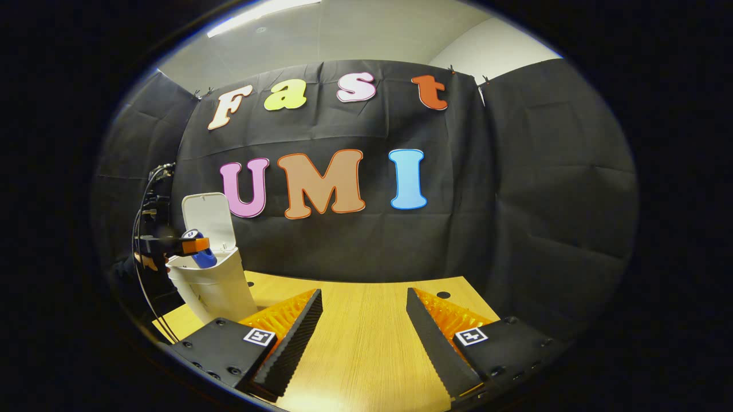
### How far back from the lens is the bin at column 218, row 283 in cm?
33.9 centimetres

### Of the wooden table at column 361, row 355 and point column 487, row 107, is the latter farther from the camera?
yes

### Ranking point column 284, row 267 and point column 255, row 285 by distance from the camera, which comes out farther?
point column 284, row 267

